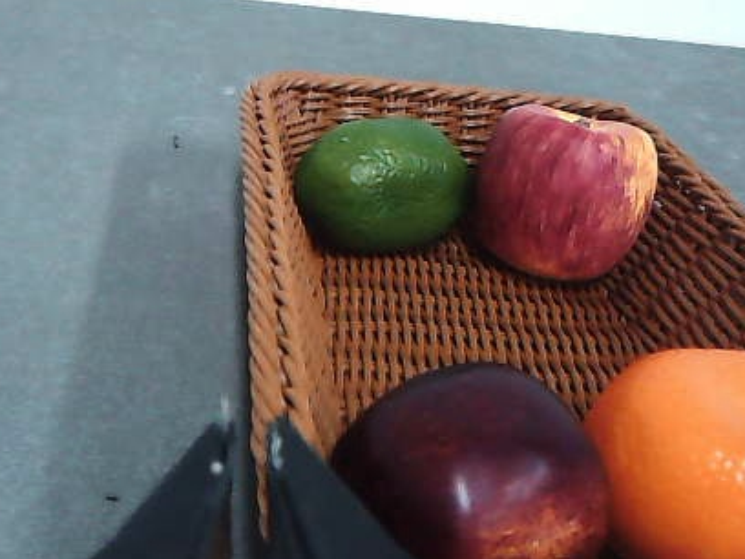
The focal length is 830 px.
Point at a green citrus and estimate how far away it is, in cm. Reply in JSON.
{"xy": [384, 181], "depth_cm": 33.7}
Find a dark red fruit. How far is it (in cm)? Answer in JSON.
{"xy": [473, 477], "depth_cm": 19.2}
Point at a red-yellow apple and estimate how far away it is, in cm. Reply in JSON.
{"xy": [561, 189], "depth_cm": 32.9}
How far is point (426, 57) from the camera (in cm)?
64.1
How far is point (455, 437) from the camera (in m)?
0.20
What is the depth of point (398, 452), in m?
0.20
